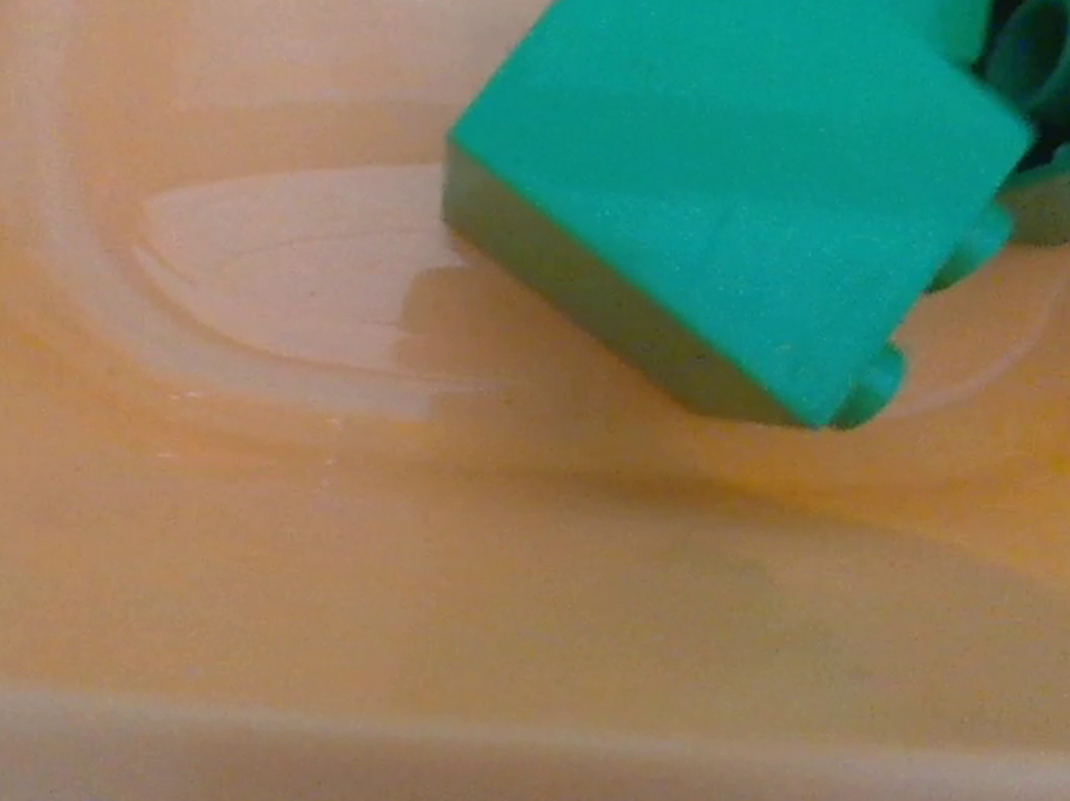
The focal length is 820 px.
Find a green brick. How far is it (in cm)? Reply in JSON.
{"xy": [728, 159], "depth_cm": 6.5}
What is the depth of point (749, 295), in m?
0.064
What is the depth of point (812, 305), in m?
0.065
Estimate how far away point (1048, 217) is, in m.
0.087
